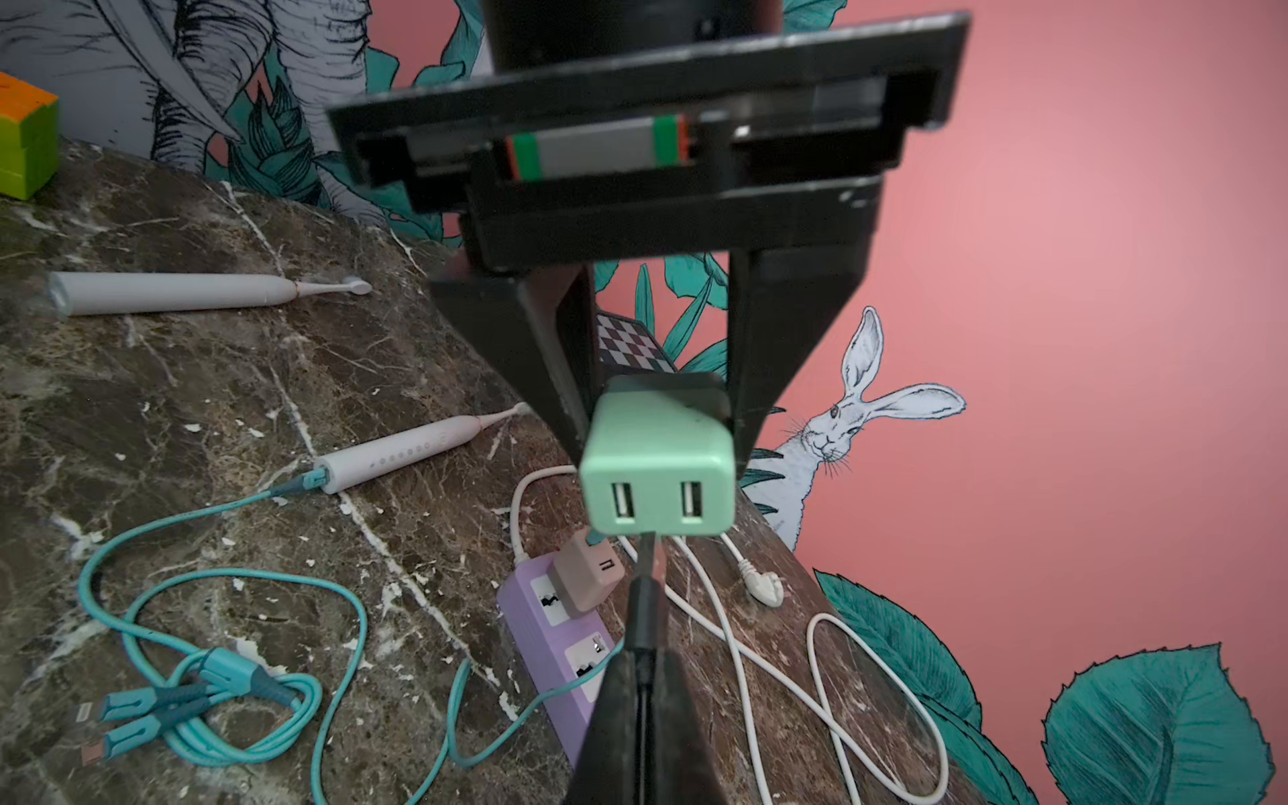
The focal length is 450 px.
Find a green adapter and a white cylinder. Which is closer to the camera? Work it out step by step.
Green adapter: at (659, 481), depth ~ 10.8 cm
White cylinder: at (369, 459), depth ~ 31.2 cm
Depths: 10.8 < 31.2
Closer: green adapter
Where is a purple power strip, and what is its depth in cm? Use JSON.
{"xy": [565, 644], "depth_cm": 29.4}
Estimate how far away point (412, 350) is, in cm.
44.7
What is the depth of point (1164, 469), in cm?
43.5
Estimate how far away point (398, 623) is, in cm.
27.4
